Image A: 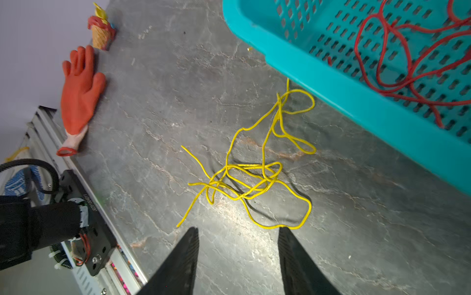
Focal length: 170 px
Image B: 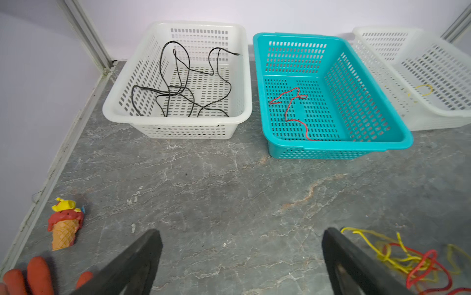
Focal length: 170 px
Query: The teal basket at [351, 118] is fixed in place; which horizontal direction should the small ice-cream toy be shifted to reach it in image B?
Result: right
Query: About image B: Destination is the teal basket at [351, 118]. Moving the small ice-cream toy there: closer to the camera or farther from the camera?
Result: farther
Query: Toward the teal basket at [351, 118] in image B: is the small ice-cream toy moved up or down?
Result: up
